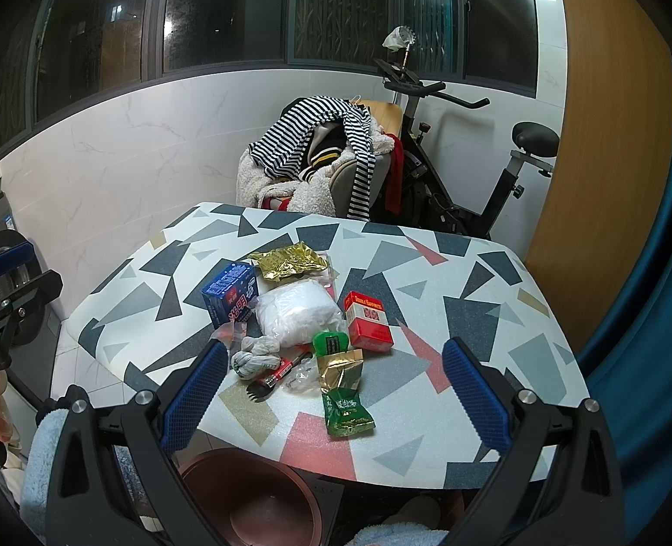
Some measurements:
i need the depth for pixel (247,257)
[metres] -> About 0.549 m
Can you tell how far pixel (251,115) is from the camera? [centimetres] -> About 105.9 cm
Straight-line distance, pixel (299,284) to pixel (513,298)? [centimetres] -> About 41.0 cm
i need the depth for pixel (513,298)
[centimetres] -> About 44.4 cm
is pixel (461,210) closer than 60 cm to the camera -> Nope
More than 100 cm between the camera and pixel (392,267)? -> Nope
